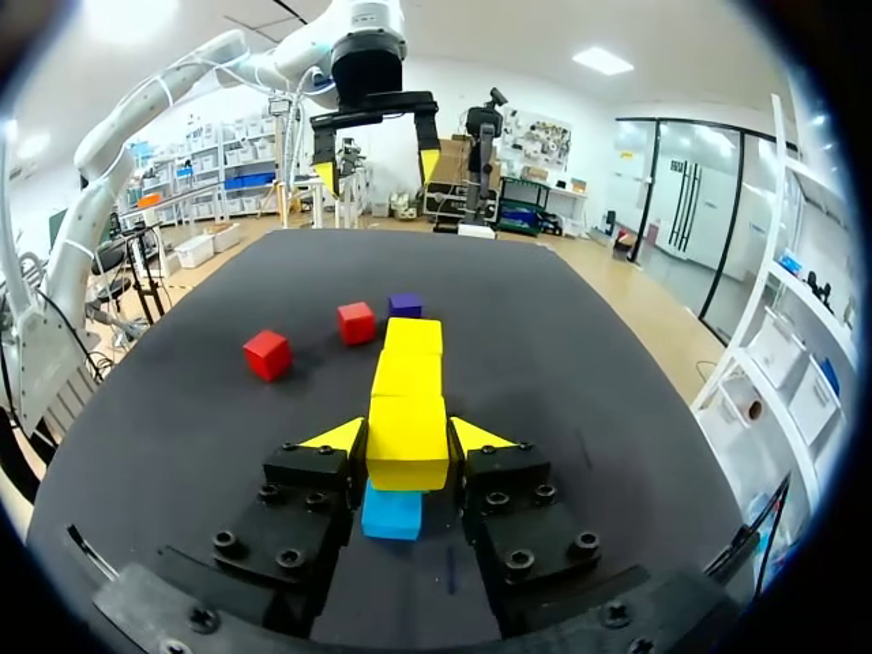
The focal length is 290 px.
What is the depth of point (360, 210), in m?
3.458
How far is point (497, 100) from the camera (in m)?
1.829
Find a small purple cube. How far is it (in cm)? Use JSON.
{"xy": [403, 305], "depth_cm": 29.9}
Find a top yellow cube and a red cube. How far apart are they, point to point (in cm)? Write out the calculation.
Top yellow cube: pixel (410, 334), depth ≈ 15.7 cm
Red cube: pixel (267, 350), depth ≈ 22.2 cm
Offset across the image ≈ 12.6 cm
Depth offset = 22.2 - 15.7 = 6.5 cm
Straight-line distance = √(offset across the image² + depth offset²) = √(12.6² + 6.5²) = 14.2 cm
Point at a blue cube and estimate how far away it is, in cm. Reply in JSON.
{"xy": [391, 511], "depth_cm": 12.3}
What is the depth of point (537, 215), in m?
3.646
